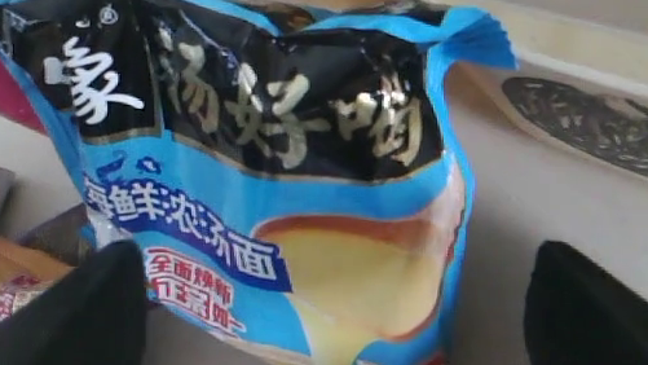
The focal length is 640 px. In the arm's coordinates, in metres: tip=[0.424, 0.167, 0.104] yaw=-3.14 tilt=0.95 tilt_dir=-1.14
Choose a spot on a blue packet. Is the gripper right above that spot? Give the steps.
Blue packet: pixel (269, 145)
Spot straight below the gripper: (502, 353)
Error right in the image: about -0.020 m
Error up in the image: about 0.034 m
Image right, in the arm's axes = (cos(yaw), sin(yaw)) = (cos(-3.14), sin(-3.14)) = (-1.000, -0.002)
Image up, in the arm's axes = (-sin(yaw), cos(yaw)) = (0.002, -1.000)
Move = error right * image right + error up * image up = -0.020 * (-1.000, -0.002) + 0.034 * (0.002, -1.000) = (0.020, -0.034) m
Target = tip + move = (0.424, 0.167) + (0.020, -0.034) = (0.444, 0.133) m
Length of the move = sqrt(0.020^2 + (-0.034)^2) = 0.039 m
Lined up (within 0.02 m)? 0.039 >= 0.02, so no
